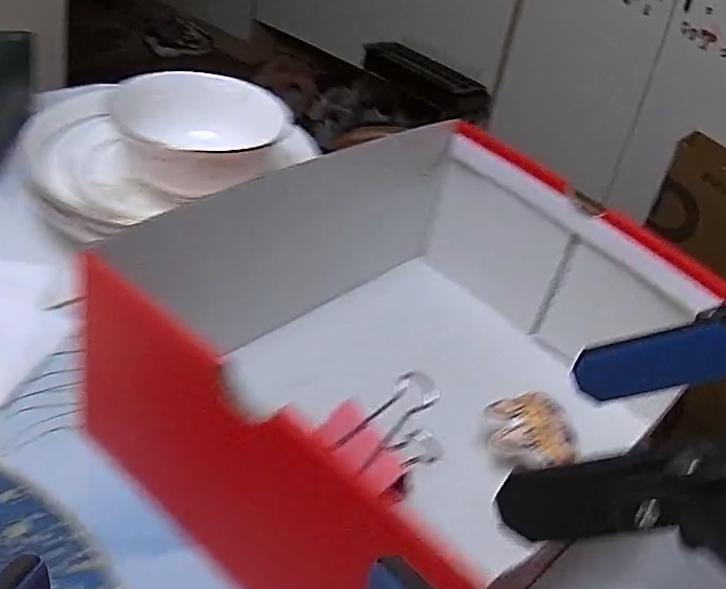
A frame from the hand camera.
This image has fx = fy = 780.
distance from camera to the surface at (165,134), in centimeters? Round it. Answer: 50 centimeters
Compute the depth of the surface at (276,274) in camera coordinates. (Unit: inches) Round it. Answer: 17 inches
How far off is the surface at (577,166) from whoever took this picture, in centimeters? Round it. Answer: 206 centimeters
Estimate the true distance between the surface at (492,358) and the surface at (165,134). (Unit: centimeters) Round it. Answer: 25 centimeters
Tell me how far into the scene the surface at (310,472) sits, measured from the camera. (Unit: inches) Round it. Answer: 10 inches
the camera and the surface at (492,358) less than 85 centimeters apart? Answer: yes
